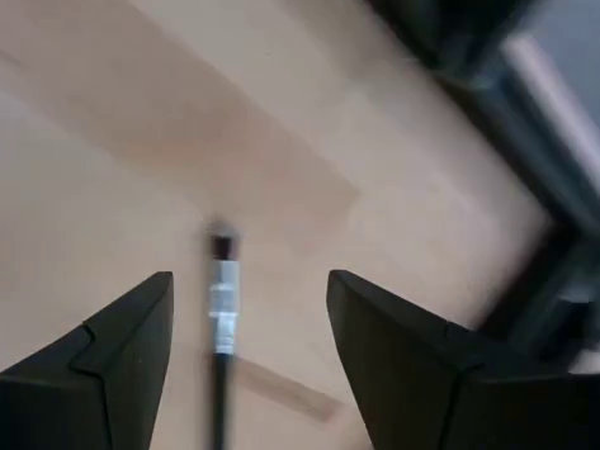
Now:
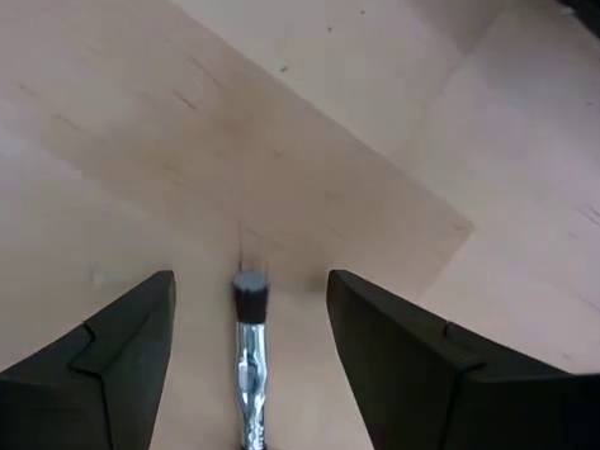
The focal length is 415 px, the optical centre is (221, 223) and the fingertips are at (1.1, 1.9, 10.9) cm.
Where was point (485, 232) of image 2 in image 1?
[367, 196]
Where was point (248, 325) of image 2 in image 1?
[224, 262]
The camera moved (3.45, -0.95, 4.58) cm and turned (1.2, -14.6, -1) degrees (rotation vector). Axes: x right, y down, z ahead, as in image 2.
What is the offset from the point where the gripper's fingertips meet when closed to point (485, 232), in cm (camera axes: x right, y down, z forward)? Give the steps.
Same point in image 1: (367, 196)
Lens distortion: small
Without the rotation = (367, 196) rotated by (-1.2, 14.6, 1) degrees = (501, 206)
Shift in y = 206 - 232 = -26 px
Pixels from centre = 206 - 223 = -17 px
Depth = (focal length × move down - pixels from centre × move ahead) / shift = (415 × (-0.95) - (-17) × 4.58) / (-26) = (-394.25 - (-77.86)) / (-26) = -316.39 / (-26) = 12.2 cm
Right of the camera = (x - centre x) × depth / focal length = (485 - 221) × 12.2 / 415 = 7.8 cm
Down from the camera = (y - centre y) × depth / focal length = (232 - 223) × 12.2 / 415 = 0.3 cm
Offset = (right, down, depth) - fingertips = (7.8, 0.3, 12.2) - (1.1, 1.9, 10.9) = (6.7, -1.6, 1.3) cm
Is that point where the fingertips would close? no
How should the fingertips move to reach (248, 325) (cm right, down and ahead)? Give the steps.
Same point in image 1: (224, 262)
Lens distortion: small
Without the rotation = (224, 262) rotated by (-1.2, 14.6, 1) degrees = (332, 273)
Shift in x = 332 - 248 = 84 px
Pixels from centre = 332 - 221 = 111 px
Depth = (focal length × move right - pixels from centre × move ahead) / shift = (415 × 3.45 - 111 × 4.58) / 84 = (1431.75 - 508.38) / 84 = 923.37 / 84 = 11.0 cm
Right of the camera = (x - centre x) × depth / focal length = (248 - 221) × 11.0 / 415 = 0.7 cm
Down from the camera = (y - centre y) × depth / focal length = (325 - 223) × 11.0 / 415 = 2.7 cm
Offset = (right, down, depth) - fingertips = (0.7, 2.7, 11.0) - (1.1, 1.9, 10.9) = (-0.4, 0.8, 0.1) cm
Is that point where the fingertips would close? yes
